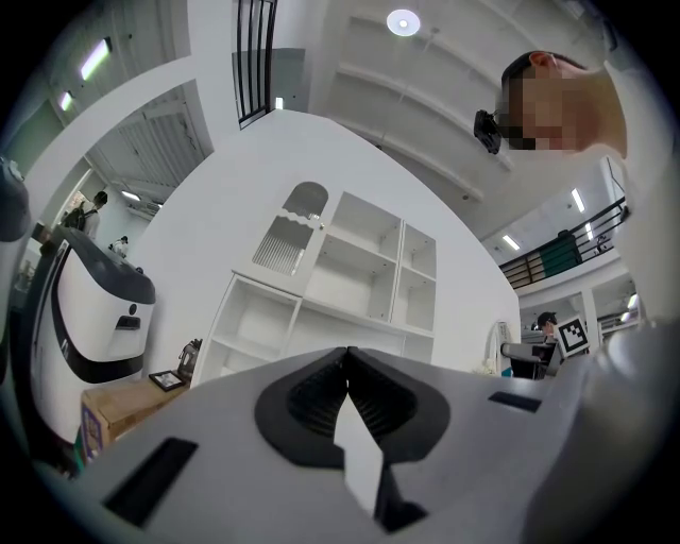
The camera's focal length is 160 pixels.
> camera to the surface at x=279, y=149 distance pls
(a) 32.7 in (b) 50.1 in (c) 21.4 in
(b) 50.1 in
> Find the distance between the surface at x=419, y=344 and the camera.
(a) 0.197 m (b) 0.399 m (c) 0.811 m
(c) 0.811 m
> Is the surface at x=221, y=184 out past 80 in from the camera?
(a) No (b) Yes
(a) No
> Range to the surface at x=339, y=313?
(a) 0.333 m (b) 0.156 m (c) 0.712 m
(c) 0.712 m
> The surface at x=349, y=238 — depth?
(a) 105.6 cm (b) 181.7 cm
(a) 105.6 cm
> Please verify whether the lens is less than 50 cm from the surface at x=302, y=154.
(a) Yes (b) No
(b) No
